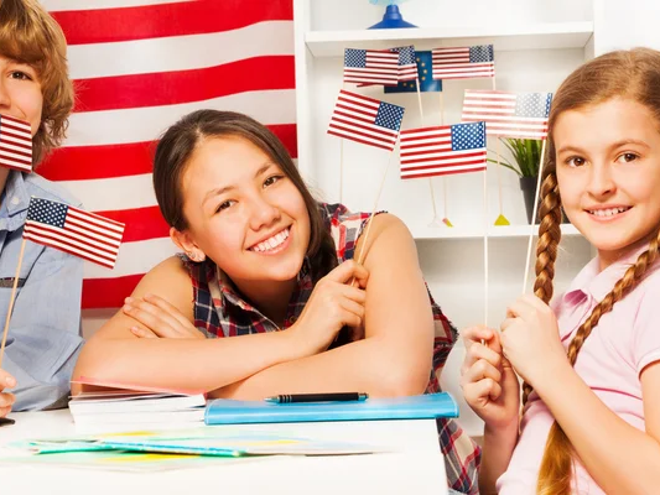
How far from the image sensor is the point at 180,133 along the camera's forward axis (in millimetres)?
2051

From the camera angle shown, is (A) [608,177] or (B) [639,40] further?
(B) [639,40]

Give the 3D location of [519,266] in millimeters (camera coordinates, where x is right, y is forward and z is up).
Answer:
(554, 2807, -56)

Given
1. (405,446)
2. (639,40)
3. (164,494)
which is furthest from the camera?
(639,40)

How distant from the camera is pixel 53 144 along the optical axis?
271 centimetres

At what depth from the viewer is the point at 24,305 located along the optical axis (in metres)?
2.25

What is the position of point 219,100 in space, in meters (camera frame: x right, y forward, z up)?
(-0.34, 2.96, 0.45)

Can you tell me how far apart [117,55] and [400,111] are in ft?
4.19

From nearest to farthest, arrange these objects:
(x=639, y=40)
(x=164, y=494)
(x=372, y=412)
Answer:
(x=164, y=494) → (x=372, y=412) → (x=639, y=40)

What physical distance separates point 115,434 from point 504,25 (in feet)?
5.54

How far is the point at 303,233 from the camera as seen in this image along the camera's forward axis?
2.02 m

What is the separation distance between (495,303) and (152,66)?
1.30 metres

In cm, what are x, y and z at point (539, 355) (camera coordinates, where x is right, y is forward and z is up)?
(30, 137, -15)

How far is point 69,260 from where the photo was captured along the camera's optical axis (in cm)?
234

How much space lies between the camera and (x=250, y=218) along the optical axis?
193 centimetres

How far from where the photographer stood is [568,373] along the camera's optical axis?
4.40ft

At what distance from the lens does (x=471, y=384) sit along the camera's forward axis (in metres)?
1.51

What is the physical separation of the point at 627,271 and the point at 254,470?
2.19 feet

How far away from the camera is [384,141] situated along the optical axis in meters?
2.17

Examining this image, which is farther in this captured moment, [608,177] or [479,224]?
[479,224]

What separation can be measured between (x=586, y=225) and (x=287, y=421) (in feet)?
1.81

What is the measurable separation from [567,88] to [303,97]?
1120 millimetres

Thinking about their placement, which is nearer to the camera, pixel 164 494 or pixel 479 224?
pixel 164 494
